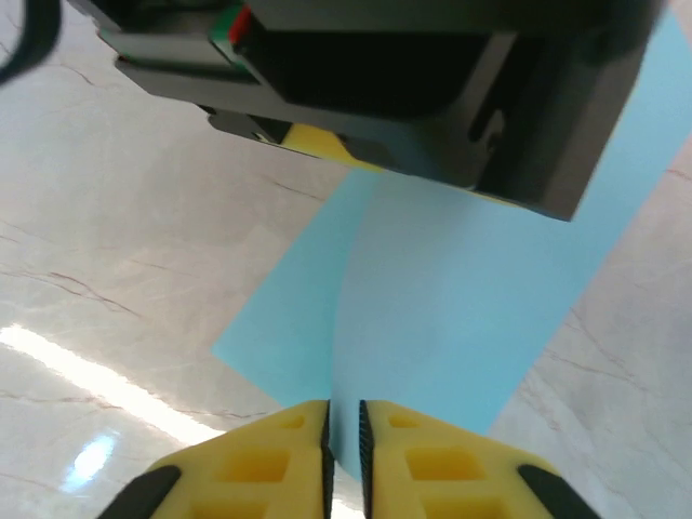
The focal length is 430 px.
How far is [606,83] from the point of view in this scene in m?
0.065

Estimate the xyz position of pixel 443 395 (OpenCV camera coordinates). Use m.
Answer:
(0.036, 0.047, 0.150)

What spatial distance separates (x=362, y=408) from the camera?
8.5 cm

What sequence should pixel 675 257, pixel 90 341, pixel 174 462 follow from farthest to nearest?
pixel 675 257 > pixel 90 341 > pixel 174 462

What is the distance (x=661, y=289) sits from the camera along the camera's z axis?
0.161m

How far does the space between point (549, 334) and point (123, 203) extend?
158mm

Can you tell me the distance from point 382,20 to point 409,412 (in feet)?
0.224

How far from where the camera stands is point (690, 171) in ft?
0.542

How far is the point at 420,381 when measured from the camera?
0.491 feet

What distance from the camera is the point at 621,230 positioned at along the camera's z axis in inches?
6.33

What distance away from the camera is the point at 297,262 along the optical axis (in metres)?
0.148

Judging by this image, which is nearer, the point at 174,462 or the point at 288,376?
the point at 174,462

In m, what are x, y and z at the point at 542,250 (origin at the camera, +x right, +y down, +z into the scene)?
(0.075, -0.004, 0.157)

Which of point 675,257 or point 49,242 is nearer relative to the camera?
point 49,242

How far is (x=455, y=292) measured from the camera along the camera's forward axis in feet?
0.501

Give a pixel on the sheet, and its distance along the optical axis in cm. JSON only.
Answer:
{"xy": [454, 303], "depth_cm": 15.2}

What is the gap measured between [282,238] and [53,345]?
83mm

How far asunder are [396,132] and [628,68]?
0.184ft
